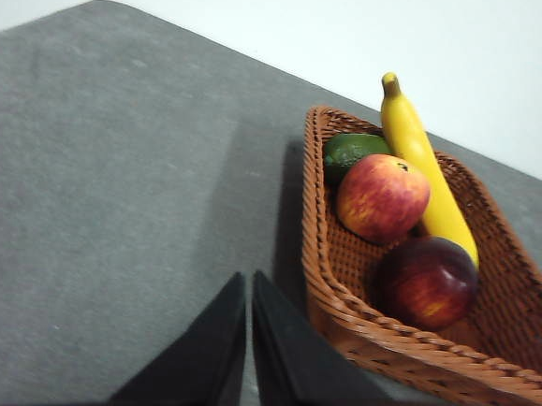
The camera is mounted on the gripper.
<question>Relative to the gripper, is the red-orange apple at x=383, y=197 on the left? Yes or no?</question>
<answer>No</answer>
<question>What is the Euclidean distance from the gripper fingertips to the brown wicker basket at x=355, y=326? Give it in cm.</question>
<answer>Close to 11.0 centimeters.</answer>
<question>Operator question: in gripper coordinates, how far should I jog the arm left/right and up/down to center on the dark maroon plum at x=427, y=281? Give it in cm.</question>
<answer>To center the dark maroon plum at x=427, y=281 on the tool axis, the gripper moves 11.0 centimeters right and 8.1 centimeters down.</answer>
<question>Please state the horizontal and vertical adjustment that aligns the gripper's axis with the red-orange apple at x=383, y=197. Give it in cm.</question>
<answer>In gripper coordinates, pointing the fingers straight at the red-orange apple at x=383, y=197 calls for a shift of 10.3 centimeters right and 5.6 centimeters down.</answer>
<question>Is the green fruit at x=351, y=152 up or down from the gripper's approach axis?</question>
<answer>For pointing at the green fruit at x=351, y=152, the required vertical shift in the tool frame is down.</answer>
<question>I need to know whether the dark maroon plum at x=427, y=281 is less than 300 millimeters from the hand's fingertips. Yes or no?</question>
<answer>Yes</answer>
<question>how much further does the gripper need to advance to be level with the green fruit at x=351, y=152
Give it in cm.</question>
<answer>Roughly 27.2 centimeters ahead of the tips.</answer>
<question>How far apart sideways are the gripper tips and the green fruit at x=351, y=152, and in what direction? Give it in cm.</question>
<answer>Roughly 9.3 centimeters right for the green fruit at x=351, y=152.</answer>
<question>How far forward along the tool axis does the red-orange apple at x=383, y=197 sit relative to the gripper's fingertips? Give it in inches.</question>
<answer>Approximately 7.9 inches.</answer>
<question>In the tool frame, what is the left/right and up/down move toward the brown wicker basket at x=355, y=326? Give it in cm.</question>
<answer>To line the gripper up with the brown wicker basket at x=355, y=326 in its own frame, it should move 5.1 centimeters right and 7.0 centimeters down.</answer>
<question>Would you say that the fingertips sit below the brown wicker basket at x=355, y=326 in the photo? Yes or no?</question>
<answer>No.</answer>
